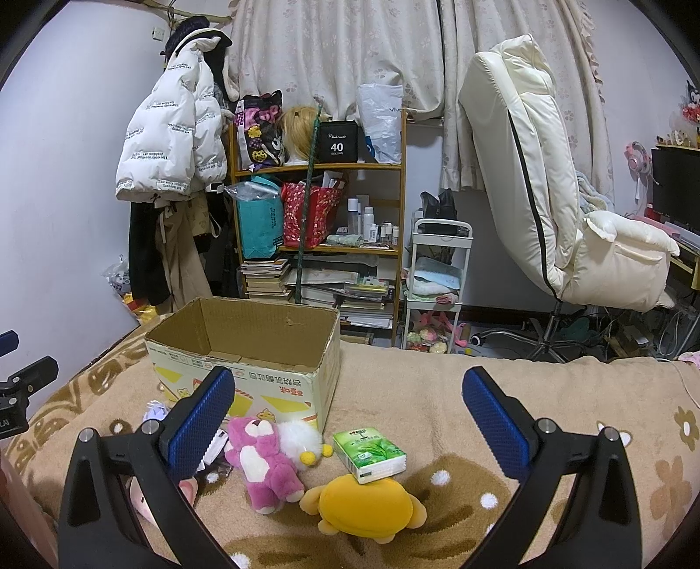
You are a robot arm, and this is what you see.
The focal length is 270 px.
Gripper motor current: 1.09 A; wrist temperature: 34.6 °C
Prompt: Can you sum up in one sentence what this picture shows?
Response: My gripper is open above a bed with plush toys, a green packet and an open cardboard box, in a cluttered bedroom.

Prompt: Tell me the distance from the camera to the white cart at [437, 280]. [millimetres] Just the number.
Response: 914

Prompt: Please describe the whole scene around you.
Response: In front of me is a bed covered by a tan and brown patterned blanket, with several plush toys, a green packet and an open cardboard box on it. Behind it are a shelf packed with bags, bottles and papers, a small white cart, and a big cream-coloured office chair. Coats hang on the left, and pale curtains cover the back wall.

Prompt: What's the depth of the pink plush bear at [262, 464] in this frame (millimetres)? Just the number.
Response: 222

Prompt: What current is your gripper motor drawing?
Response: 1.09 A

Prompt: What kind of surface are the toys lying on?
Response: A bed with a fuzzy tan blanket

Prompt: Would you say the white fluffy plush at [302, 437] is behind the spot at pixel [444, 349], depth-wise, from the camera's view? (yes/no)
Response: No

